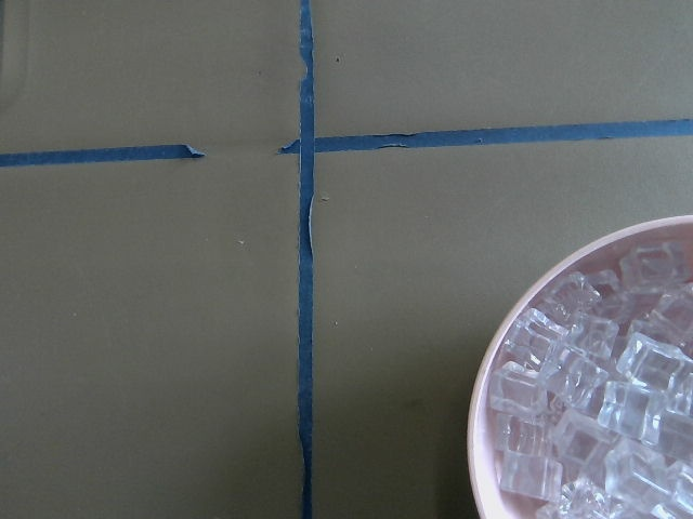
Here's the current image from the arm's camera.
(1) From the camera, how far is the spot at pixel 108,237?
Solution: around 35.9 cm
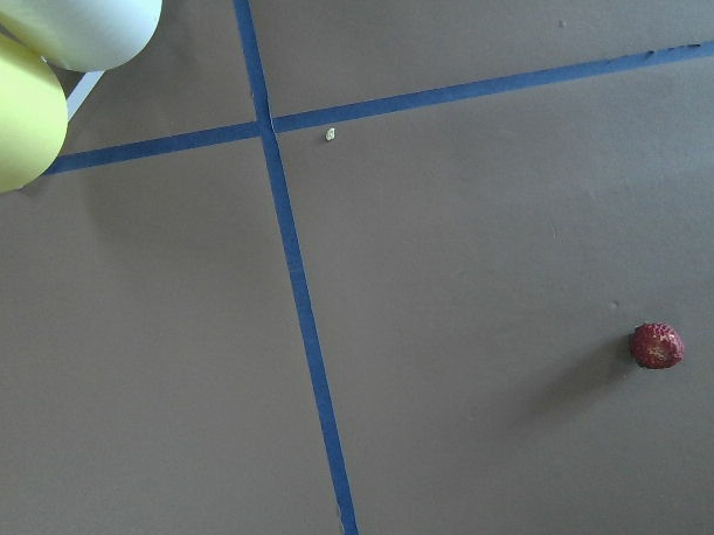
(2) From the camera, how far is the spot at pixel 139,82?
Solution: around 33.7 cm
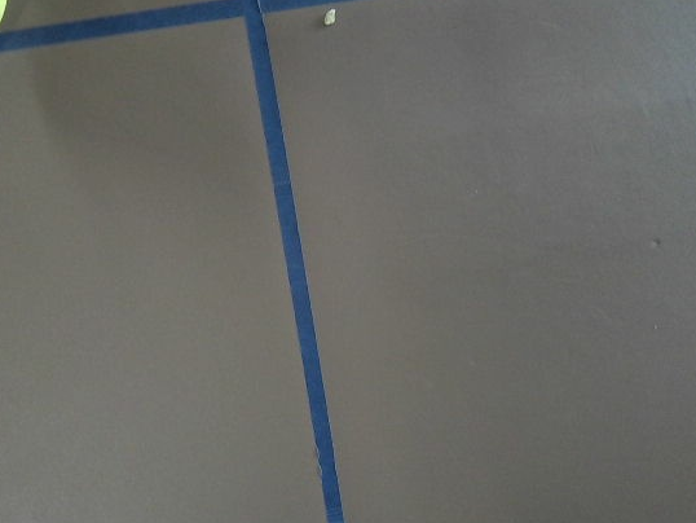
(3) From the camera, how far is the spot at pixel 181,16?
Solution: around 30.8 cm
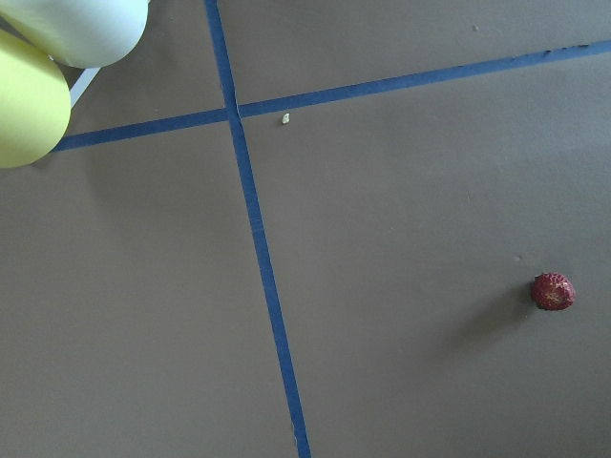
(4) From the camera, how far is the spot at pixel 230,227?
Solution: around 34.5 cm
